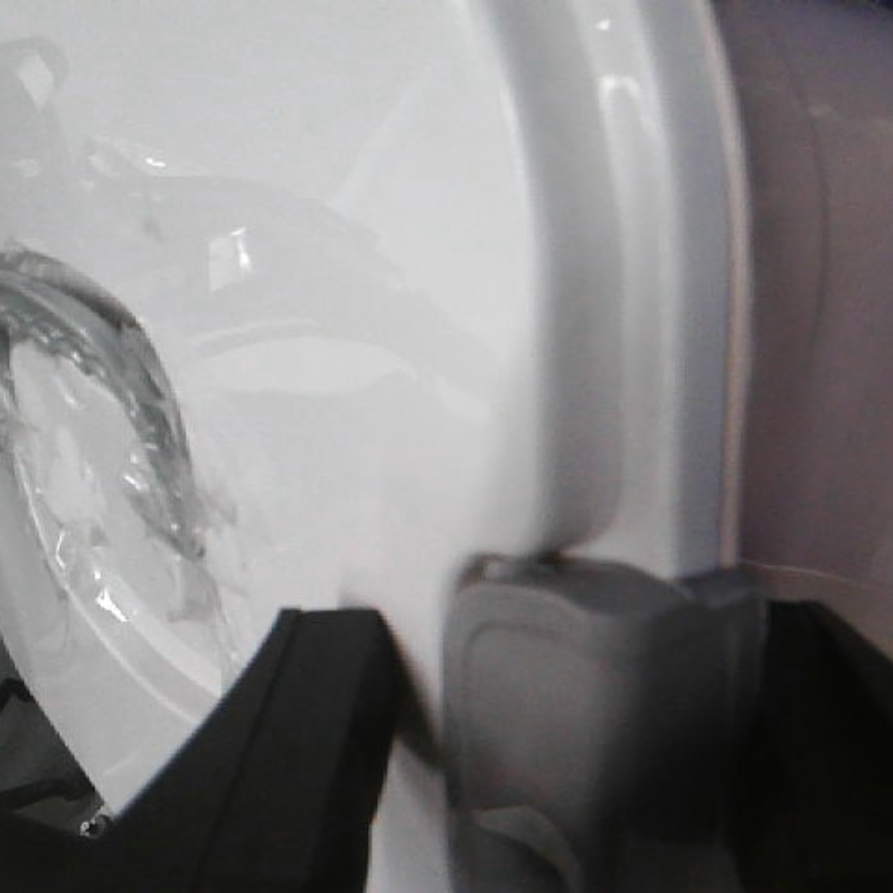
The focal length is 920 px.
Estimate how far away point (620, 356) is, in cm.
8.7
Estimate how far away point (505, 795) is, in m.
0.10
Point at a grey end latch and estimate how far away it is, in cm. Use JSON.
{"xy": [603, 679], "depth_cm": 8.2}
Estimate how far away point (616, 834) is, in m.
0.09
